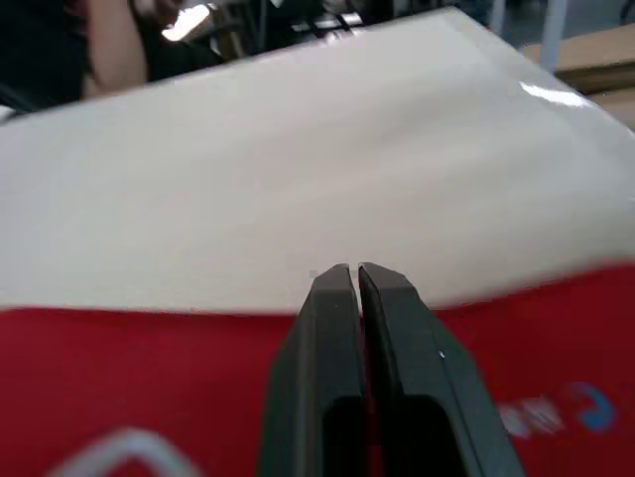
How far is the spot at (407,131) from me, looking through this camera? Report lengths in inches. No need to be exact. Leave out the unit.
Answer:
11
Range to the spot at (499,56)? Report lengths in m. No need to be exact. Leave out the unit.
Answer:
0.34
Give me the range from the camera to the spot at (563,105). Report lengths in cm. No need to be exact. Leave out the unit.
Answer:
26
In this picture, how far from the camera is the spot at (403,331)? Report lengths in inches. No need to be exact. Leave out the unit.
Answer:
3
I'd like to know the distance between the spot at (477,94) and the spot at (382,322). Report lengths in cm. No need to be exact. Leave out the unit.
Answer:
28
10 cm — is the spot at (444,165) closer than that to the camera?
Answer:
No.
